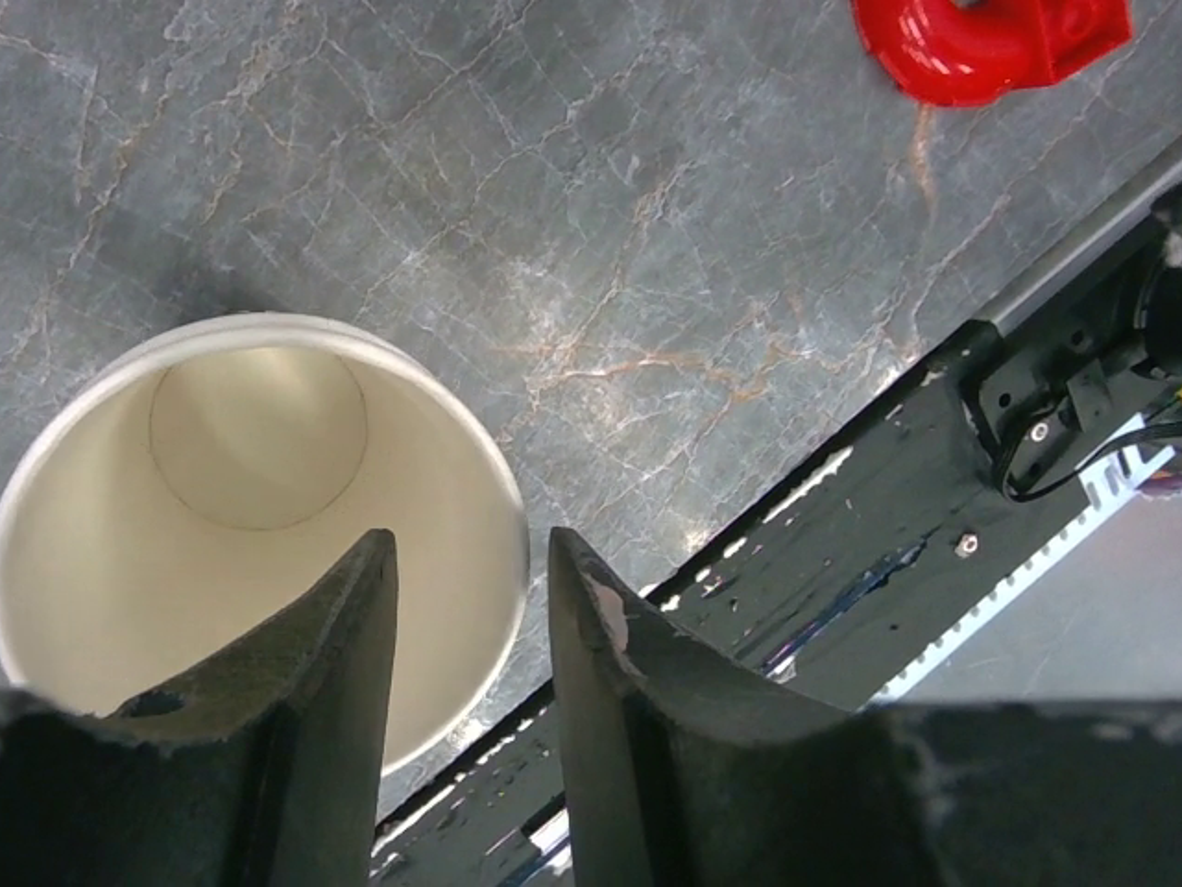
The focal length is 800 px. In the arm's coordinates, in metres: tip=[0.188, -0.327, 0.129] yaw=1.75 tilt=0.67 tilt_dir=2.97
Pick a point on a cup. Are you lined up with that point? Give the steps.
Cup: at (263, 438)
Spot straight below the gripper: (434, 495)
Error right in the image ~ -0.036 m
Error up in the image ~ 0.002 m
Image right, in the arm's axes = (cos(yaw), sin(yaw)) = (cos(1.75), sin(1.75)) = (-0.178, 0.984)
Image up, in the arm's axes = (-sin(yaw), cos(yaw)) = (-0.984, -0.178)
Move = error right * image right + error up * image up = -0.036 * (-0.178, 0.984) + 0.002 * (-0.984, -0.178) = (0.004, -0.036) m
Goal = tip + move = (0.188, -0.327) + (0.004, -0.036) = (0.192, -0.363) m
Length of the move = sqrt(0.004**2 + (-0.036)**2) = 0.036 m
Lined up (within 0.02 m)? 0.036 >= 0.02, so no
